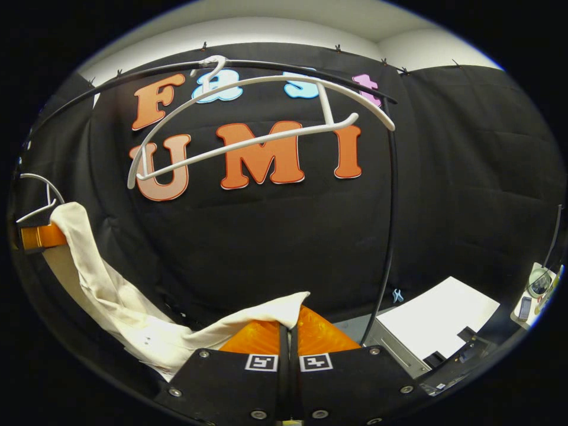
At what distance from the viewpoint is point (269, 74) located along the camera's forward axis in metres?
0.675

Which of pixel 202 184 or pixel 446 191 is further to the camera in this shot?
pixel 446 191

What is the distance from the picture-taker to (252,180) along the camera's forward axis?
819 mm

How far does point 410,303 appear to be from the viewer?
0.571 meters

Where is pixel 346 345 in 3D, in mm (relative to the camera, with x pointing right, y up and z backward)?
(35, -83, -76)

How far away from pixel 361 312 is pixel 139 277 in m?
1.477

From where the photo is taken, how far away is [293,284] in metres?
1.003

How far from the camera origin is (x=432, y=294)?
0.573 m

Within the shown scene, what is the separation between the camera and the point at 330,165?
86.3cm

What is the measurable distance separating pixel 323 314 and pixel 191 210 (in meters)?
1.118

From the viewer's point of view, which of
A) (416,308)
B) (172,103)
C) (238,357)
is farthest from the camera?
(172,103)

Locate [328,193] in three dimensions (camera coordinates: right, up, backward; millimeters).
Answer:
(214, 110, -896)

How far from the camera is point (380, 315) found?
0.552 m

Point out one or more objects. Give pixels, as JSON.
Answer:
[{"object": "black rail", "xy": [291, 65]}, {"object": "white hanger", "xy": [261, 118]}, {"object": "cream shirt", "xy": [101, 296]}]

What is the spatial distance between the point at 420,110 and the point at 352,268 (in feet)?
4.281

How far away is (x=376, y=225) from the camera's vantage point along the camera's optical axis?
0.990m

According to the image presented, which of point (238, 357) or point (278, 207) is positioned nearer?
point (238, 357)

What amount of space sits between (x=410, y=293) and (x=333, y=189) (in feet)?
4.072
